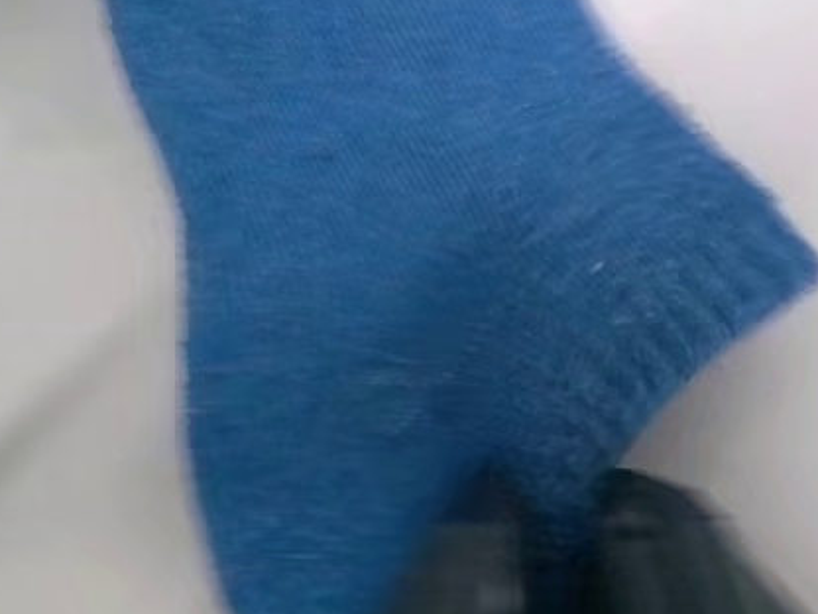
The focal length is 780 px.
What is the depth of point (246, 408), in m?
0.100
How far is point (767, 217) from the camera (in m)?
0.095
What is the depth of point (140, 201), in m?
0.118
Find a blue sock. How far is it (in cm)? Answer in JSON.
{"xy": [465, 245], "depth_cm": 10.1}
